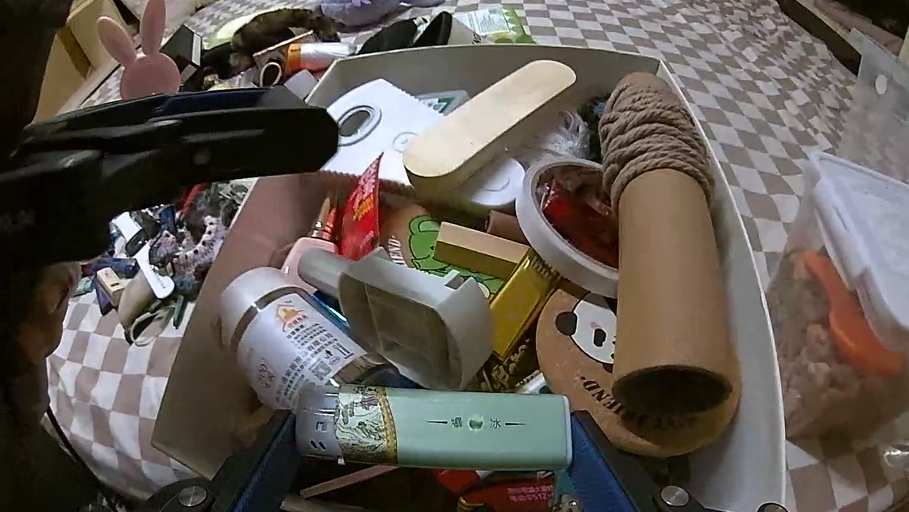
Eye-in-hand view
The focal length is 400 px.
(1) in the frame, does the mint-green tube located at <442, 427> sit left or right of the cardboard roll located at <659, 254>?
Solution: left
(2) Is the measured width of the mint-green tube located at <442, 427> below 1 cm? Write 1 for yes and 0 for no.
Solution: 0
(3) Camera directions only: what left/right, up/down and forward/back move takes the mint-green tube located at <442, 427> to the white bin located at <746, 297>? Round it.
Solution: right: 13 cm, up: 4 cm, forward: 3 cm
